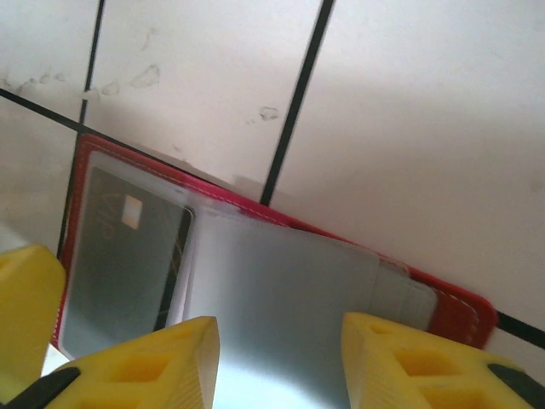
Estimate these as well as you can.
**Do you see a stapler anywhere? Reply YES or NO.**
NO.

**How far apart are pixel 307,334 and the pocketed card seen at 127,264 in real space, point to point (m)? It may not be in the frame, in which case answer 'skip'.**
0.073 m.

